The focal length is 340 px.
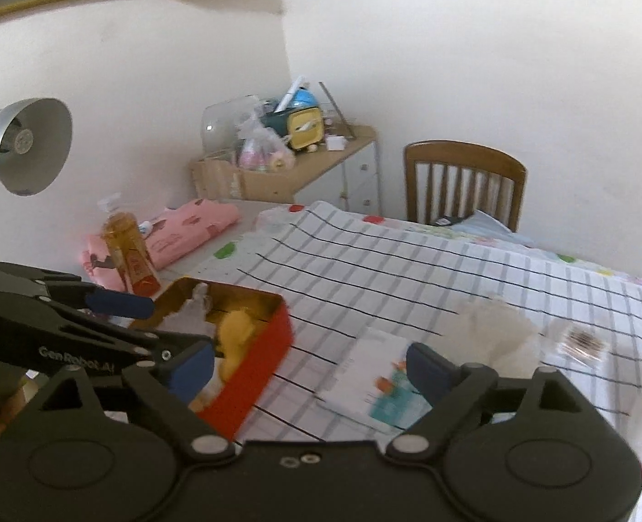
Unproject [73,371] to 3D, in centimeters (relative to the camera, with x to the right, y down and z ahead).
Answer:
(-6.8, 3.0, 7.2)

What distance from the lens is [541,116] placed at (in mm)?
888

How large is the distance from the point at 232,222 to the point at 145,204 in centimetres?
30.7

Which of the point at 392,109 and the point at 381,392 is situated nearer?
the point at 381,392

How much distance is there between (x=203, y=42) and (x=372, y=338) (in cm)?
99.3

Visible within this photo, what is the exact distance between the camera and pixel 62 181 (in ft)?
1.98

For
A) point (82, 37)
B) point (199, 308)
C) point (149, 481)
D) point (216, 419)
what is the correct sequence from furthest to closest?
point (82, 37) > point (199, 308) > point (216, 419) > point (149, 481)

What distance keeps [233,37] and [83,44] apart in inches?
21.51

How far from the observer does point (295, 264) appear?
57.2cm

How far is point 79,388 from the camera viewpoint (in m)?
0.07

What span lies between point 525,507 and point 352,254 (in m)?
0.55

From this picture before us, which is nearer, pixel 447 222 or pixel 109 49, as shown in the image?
pixel 109 49

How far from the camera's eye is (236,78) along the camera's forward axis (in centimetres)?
101.0

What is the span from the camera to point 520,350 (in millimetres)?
307

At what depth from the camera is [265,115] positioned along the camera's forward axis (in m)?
1.03

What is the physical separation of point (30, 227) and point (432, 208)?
4.208ft

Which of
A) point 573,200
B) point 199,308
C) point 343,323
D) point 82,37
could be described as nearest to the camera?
point 199,308

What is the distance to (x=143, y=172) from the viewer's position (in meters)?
0.80

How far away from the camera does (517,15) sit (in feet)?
2.43

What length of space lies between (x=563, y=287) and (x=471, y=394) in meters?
0.49

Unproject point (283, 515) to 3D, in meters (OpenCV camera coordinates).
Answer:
(-0.005, 0.037, 0.039)

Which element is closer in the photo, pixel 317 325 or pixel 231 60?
pixel 317 325

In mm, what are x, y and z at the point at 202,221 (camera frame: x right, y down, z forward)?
(-263, -88, 721)
